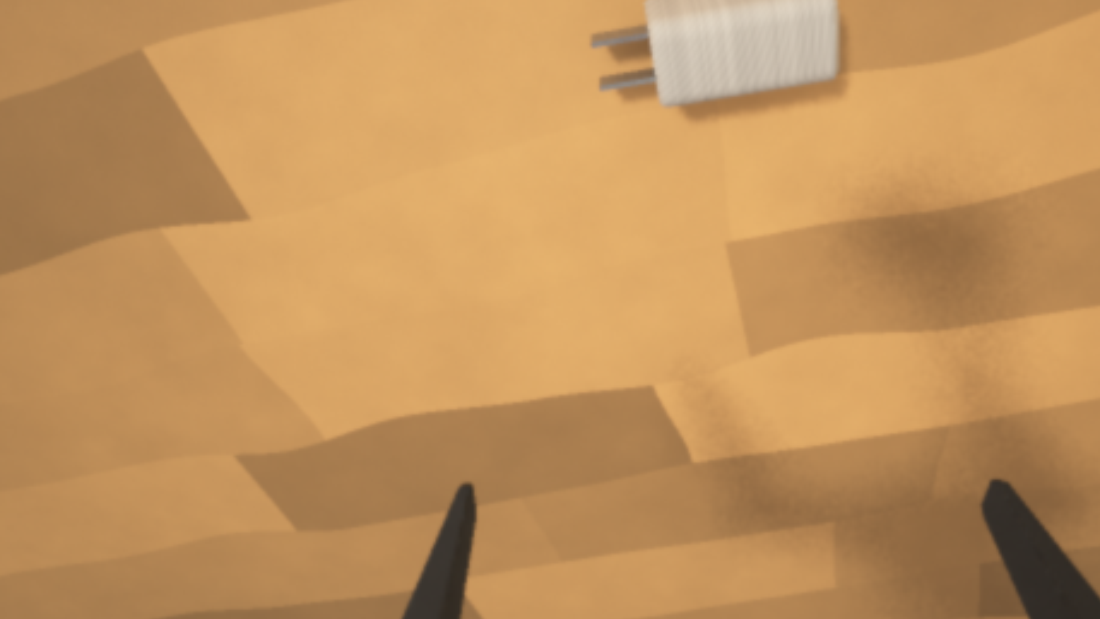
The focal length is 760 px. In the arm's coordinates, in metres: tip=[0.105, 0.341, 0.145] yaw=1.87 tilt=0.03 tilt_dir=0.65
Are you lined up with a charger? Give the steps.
Charger: at (735, 39)
Going straight down, the gripper lands at: (673, 156)
Offset right in the image ≈ 0.012 m
Offset up in the image ≈ 0.049 m
Image right, in the arm's axes = (cos(yaw), sin(yaw)) = (cos(1.87), sin(1.87)) = (-0.295, 0.956)
Image up, in the arm's axes = (-sin(yaw), cos(yaw)) = (-0.956, -0.295)
Move = offset right × image right + offset up × image up = 0.012 × (-0.295, 0.956) + 0.049 × (-0.956, -0.295) = (-0.050, -0.003) m
Goal = tip + move = (0.105, 0.341) + (-0.050, -0.003) = (0.055, 0.338) m
Distance to move = √((-0.050)² + (-0.003)²) = 0.050 m
Lined up (within 0.02 m)? 0.050 ≥ 0.02, so no
